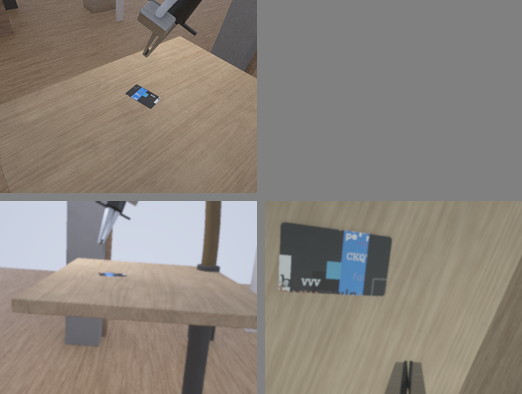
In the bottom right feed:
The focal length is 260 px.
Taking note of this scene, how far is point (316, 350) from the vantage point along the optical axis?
241 mm

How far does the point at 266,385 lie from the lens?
9.40 inches

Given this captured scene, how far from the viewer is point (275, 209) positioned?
0.648 ft

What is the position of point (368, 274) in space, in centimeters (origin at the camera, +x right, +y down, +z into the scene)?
(-2.1, -2.1, 23.0)

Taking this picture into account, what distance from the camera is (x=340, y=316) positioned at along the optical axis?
0.237m

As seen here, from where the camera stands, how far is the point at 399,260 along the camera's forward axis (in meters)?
0.235

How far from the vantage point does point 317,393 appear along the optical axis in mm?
255

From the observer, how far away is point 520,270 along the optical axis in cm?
126.5

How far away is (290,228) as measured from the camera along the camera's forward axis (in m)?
0.203

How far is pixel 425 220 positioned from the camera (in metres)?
0.229
